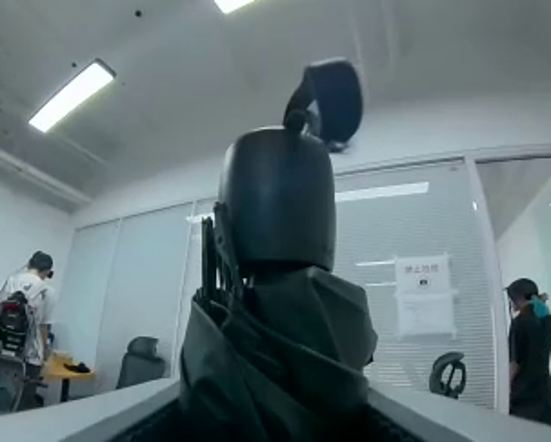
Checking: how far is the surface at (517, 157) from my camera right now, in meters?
1.480 m.
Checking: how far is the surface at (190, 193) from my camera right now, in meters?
2.462 m.
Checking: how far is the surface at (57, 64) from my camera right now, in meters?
2.295 m.
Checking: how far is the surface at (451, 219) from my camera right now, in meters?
1.518 m.
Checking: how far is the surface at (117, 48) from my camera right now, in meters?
2.263 m.
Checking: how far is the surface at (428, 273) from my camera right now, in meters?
1.454 m.
